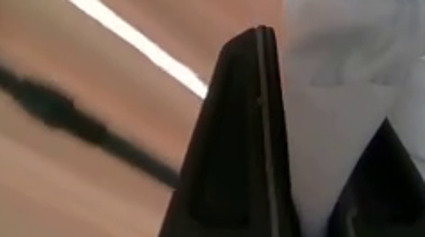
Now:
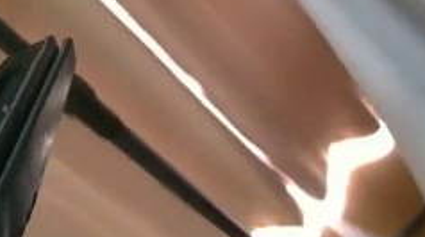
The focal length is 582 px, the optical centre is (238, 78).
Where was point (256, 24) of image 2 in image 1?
[239, 3]
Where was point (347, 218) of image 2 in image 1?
hidden
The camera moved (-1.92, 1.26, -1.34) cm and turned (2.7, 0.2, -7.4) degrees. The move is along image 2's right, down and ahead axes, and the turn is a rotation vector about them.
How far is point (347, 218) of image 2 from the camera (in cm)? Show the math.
In image 1: hidden, so can't triangulate
Depth ≈ 116.1 cm
